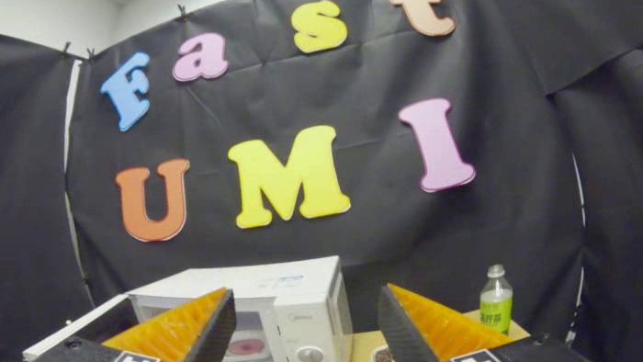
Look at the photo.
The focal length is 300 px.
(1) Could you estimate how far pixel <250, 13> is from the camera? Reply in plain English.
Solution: The estimated depth of pixel <250, 13> from the camera is 952 millimeters.
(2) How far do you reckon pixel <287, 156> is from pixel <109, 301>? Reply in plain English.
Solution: The Euclidean distance from pixel <287, 156> to pixel <109, 301> measures 673 millimeters.
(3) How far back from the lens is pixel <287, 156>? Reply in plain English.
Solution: The camera sees pixel <287, 156> at a depth of 896 millimeters.
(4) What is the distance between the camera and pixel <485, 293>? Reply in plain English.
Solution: In this image, the depth of pixel <485, 293> is roughly 435 millimeters.
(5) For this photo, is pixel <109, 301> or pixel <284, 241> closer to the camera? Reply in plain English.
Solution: In the depth comparison of pixel <109, 301> and pixel <284, 241>, the closer one is pixel <109, 301>.
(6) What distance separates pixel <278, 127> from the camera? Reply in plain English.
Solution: From where the picture was taken, pixel <278, 127> is about 911 millimeters away.
